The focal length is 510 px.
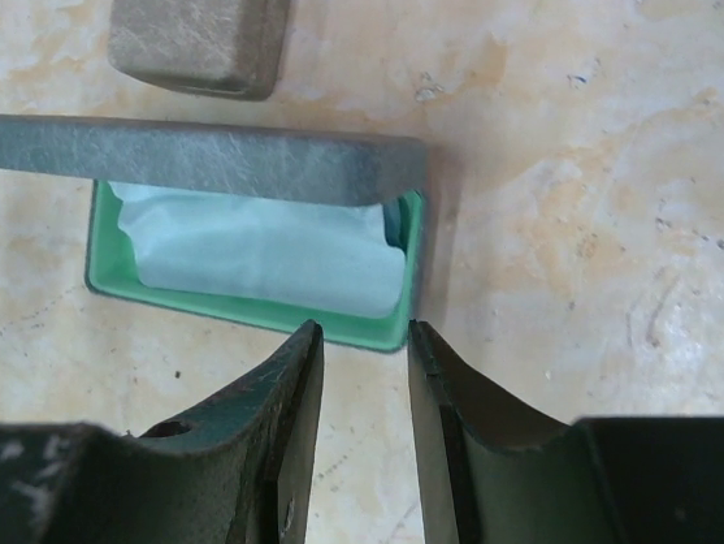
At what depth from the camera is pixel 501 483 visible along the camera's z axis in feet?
0.16

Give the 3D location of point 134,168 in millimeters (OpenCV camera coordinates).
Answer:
(-67, -31, 152)

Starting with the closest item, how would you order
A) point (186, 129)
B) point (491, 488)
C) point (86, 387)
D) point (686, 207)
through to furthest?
point (491, 488) < point (186, 129) < point (686, 207) < point (86, 387)

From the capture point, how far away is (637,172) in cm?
17.9

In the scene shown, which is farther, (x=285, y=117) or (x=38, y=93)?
(x=38, y=93)

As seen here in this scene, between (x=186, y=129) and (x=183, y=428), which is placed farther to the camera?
(x=186, y=129)

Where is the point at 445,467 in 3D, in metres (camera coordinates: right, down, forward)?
(0.013, 0.030, 0.079)

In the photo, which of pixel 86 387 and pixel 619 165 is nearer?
pixel 619 165

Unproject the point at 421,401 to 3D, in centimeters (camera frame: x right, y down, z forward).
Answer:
(1.3, 2.8, 11.2)

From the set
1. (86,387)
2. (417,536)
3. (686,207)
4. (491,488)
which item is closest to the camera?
(491,488)

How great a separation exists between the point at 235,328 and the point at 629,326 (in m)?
0.17

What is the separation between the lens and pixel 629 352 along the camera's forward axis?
0.598 ft

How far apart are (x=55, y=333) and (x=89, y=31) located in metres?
0.16

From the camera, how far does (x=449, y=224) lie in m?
0.20

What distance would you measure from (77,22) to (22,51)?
40 mm

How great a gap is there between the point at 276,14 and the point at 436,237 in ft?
0.38

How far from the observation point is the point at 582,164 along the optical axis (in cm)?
18.5

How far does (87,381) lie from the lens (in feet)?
0.89

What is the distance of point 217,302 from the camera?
0.23 metres

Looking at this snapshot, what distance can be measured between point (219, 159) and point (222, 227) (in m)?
0.10

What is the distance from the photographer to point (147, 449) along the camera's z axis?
41mm

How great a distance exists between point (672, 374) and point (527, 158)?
0.310ft

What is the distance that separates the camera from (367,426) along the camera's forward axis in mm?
218
